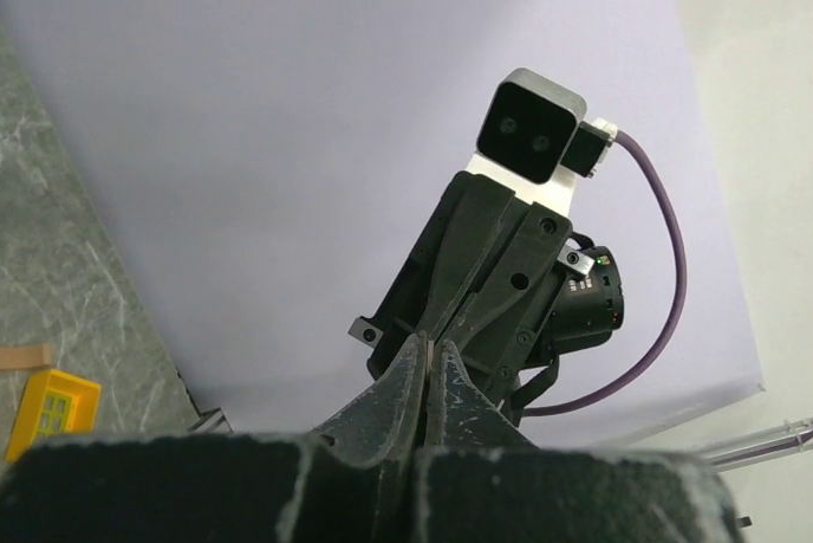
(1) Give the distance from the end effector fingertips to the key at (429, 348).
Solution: 0.014 meters
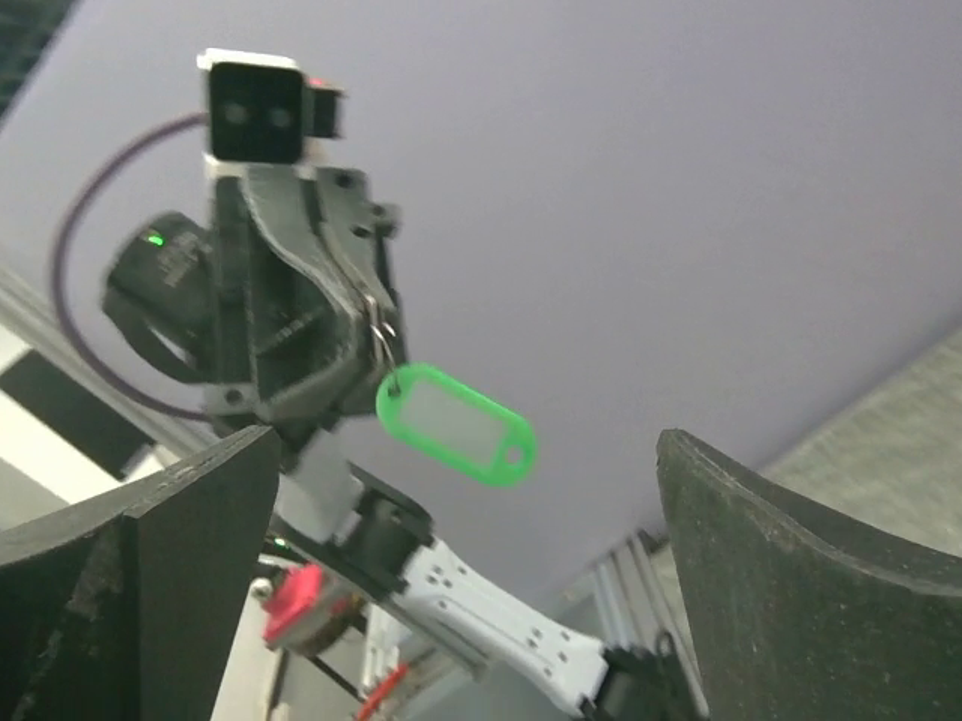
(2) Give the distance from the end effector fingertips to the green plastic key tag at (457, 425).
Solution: 0.027 meters
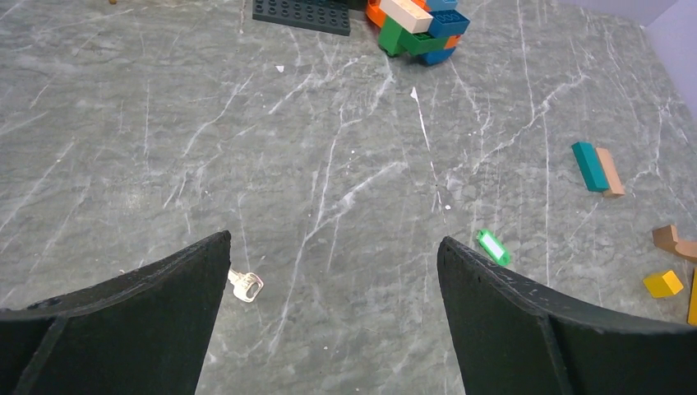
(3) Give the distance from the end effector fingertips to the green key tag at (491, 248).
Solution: 0.311 meters
